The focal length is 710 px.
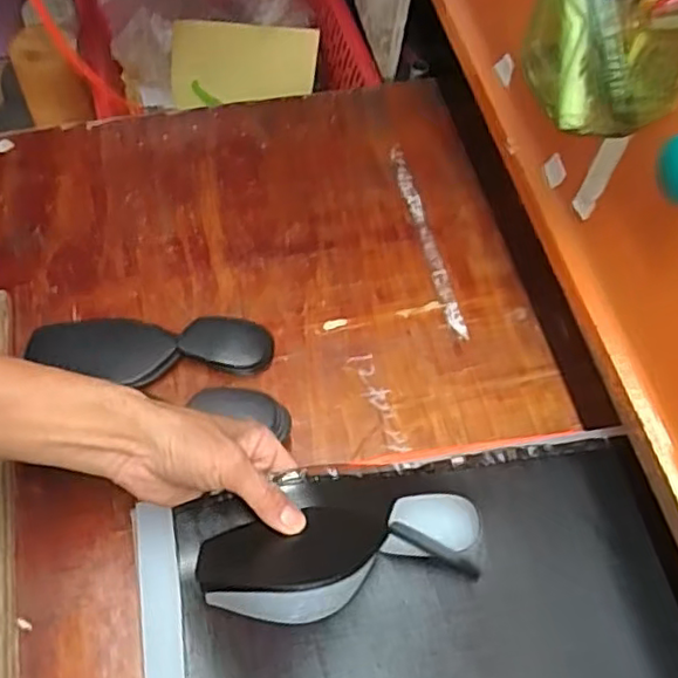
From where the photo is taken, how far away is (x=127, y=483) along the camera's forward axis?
44.4 cm

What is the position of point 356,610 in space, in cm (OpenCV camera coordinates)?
(1.1, 18.4, 48.9)

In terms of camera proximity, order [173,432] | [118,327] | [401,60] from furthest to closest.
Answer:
[401,60]
[118,327]
[173,432]

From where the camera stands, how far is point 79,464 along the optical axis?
0.44 m

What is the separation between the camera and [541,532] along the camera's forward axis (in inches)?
20.50

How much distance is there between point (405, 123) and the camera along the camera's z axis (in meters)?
0.79

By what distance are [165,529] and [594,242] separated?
0.38 meters

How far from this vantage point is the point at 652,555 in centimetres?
52.8

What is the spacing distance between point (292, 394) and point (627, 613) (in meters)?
0.30

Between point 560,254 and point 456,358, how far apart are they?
0.14 metres

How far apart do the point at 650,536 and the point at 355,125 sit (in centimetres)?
50.0

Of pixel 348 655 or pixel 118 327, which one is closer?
pixel 348 655

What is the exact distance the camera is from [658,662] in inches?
19.63

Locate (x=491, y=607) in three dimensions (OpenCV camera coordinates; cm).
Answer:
(10.4, 18.4, 49.8)

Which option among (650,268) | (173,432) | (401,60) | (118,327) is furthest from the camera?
(401,60)

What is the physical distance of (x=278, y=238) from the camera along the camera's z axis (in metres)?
0.70

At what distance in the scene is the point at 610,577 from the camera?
51.8 cm

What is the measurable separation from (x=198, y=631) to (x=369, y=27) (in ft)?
2.48

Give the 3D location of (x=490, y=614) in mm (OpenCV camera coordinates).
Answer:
(103, 188, 496)

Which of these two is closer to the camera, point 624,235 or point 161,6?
point 624,235

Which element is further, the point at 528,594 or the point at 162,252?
the point at 162,252

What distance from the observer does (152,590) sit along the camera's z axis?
50.3 cm

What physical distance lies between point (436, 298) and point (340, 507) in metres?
0.27
